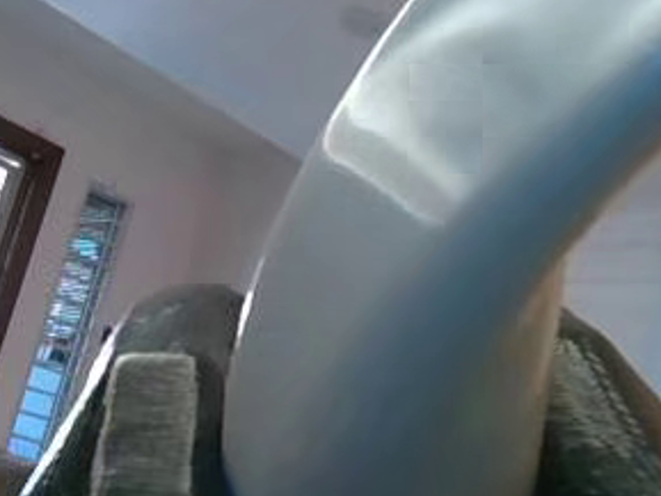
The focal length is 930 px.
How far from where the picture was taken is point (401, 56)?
0.067m

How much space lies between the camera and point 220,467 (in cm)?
5.8

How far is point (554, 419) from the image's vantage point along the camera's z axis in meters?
0.066

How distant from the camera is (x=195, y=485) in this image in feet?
0.183

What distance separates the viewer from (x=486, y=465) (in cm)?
5.9

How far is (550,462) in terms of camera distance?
0.063 metres

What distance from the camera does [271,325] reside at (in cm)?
6.0

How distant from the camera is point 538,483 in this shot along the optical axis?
2.47 inches
